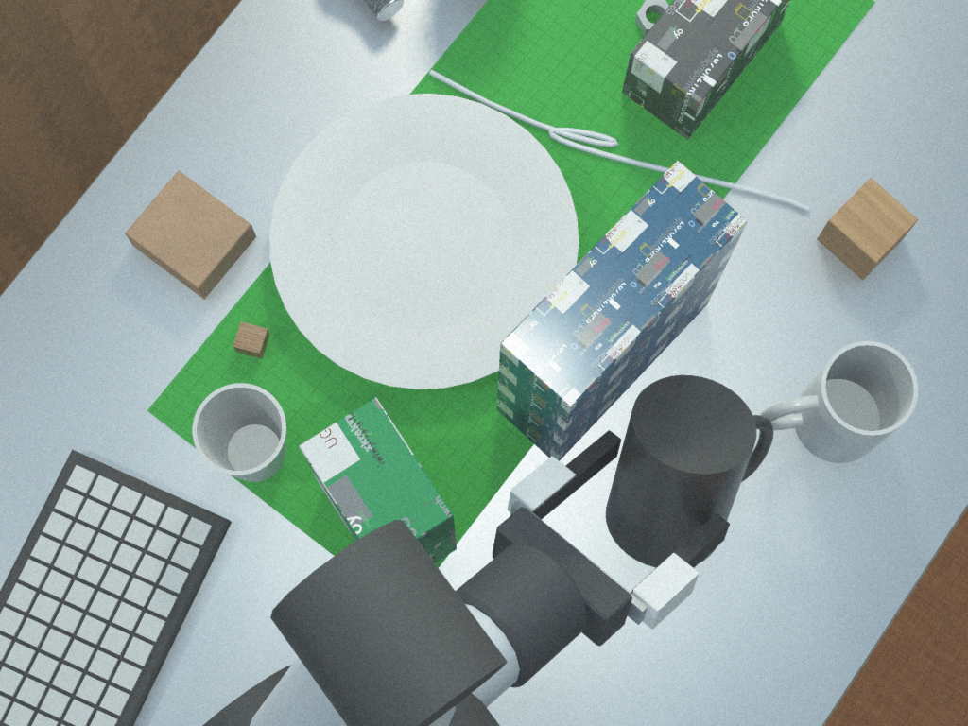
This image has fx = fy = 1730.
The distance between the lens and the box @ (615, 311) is 1.1 metres.
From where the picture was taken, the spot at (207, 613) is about 1.3 metres away.
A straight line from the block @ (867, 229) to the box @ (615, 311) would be 0.3 metres long.
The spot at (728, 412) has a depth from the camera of 1.2 metres.
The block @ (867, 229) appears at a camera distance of 1.3 metres.
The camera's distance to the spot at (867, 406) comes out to 1.3 metres.
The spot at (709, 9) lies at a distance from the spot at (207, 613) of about 0.6 metres.
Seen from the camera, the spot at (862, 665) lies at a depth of 1.3 metres.
